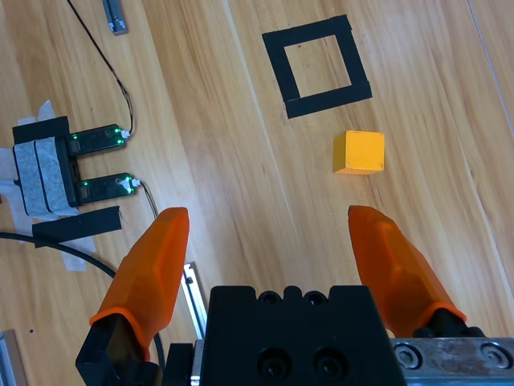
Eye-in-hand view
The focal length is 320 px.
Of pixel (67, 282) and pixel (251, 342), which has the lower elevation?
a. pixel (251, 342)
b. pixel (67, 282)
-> b
